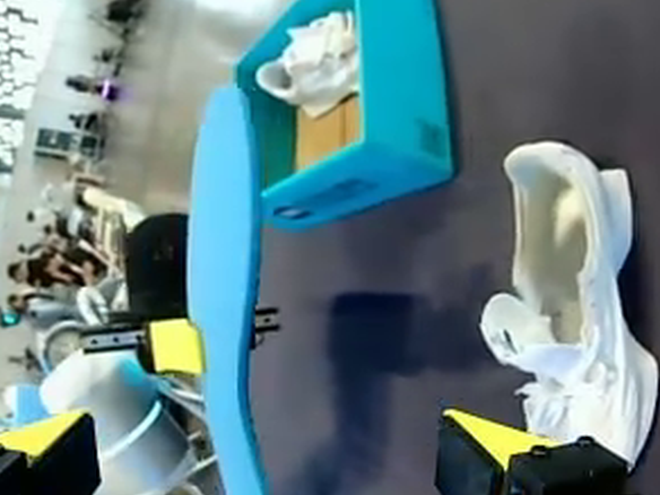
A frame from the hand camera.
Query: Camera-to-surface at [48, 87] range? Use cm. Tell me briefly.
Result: About 601 cm.
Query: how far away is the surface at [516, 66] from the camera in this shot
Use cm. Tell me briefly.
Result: Estimated at 49 cm.
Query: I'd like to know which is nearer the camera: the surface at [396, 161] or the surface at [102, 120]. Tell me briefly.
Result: The surface at [396, 161], by the look of it.
